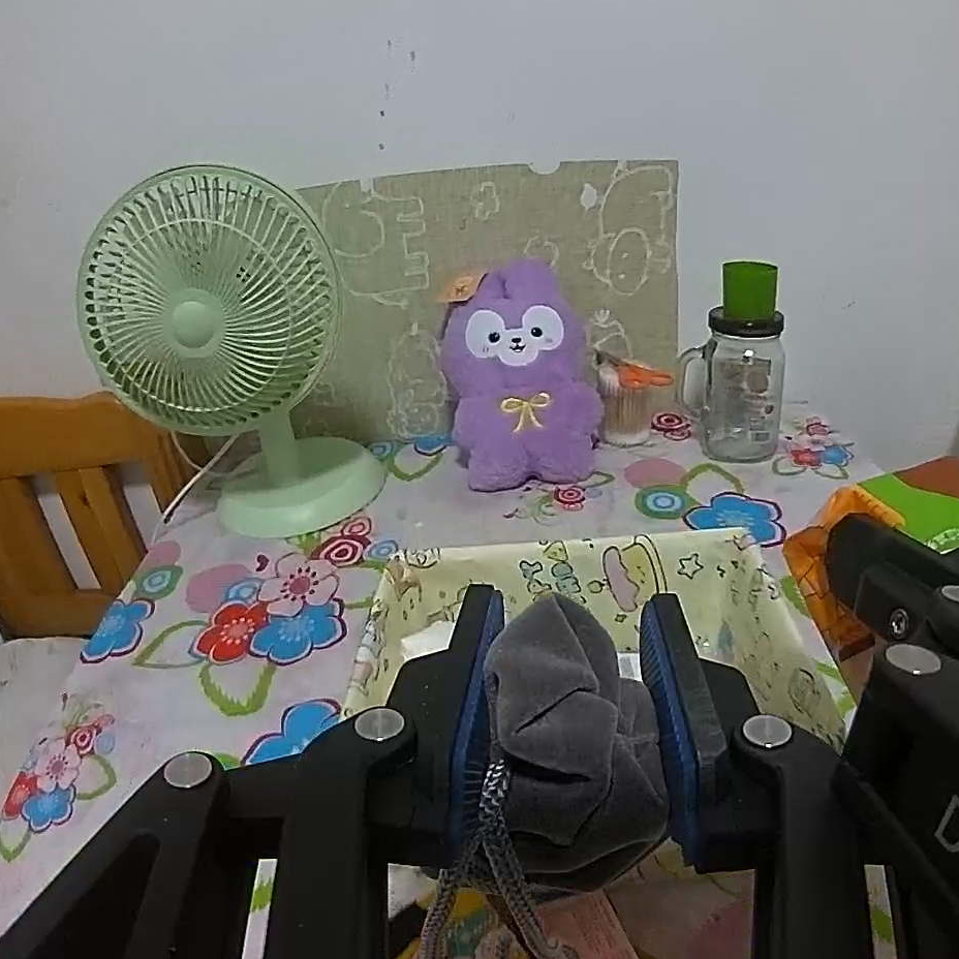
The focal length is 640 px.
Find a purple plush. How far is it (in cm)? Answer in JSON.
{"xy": [528, 412], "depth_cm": 56.3}
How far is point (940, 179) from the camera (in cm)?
64.9
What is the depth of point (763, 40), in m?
0.563
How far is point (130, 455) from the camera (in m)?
0.614
